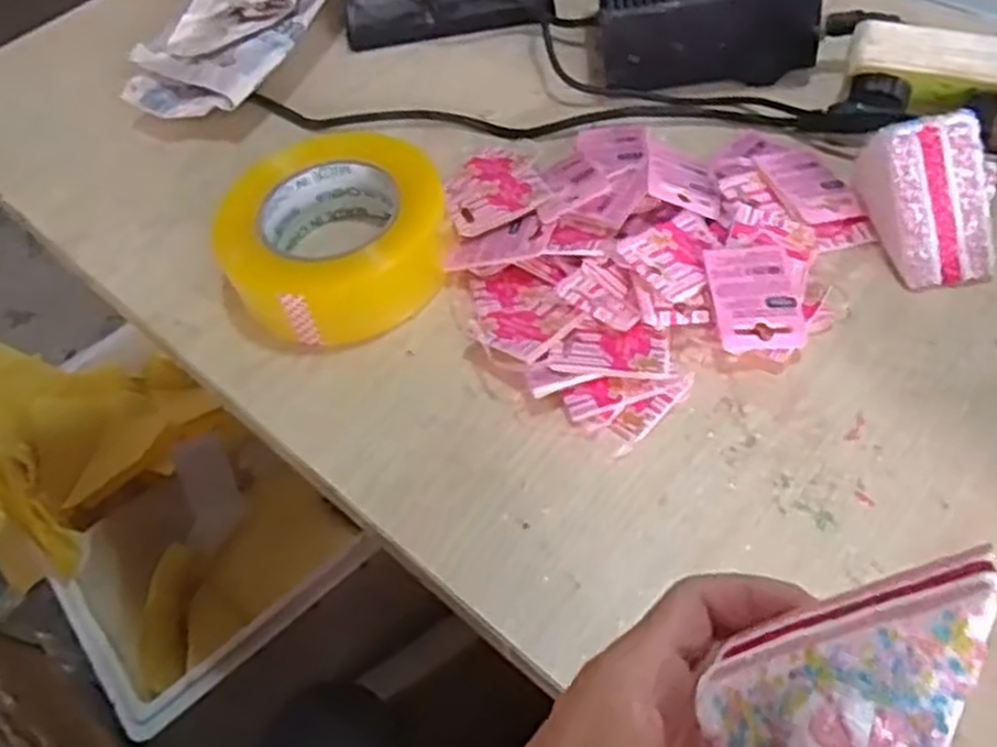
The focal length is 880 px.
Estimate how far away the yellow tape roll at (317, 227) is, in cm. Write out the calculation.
Edges: (211, 240), (451, 240)
Real size ≈ 14.2 cm
Size in pixels = 451 − 211 = 240 px
Distance from the camera = focal length × real size ÷ size in pixels = 880 × 14.2 ÷ 240 = 52.1 cm
